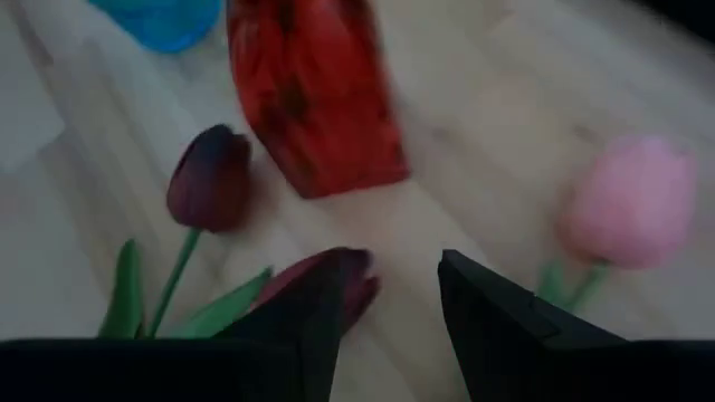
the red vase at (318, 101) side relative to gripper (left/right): Left.
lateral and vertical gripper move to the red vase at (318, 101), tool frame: Left 2.3 centimeters / up 4.6 centimeters.
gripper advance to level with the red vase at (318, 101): 1.9 centimeters.
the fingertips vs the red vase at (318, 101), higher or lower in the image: Lower.
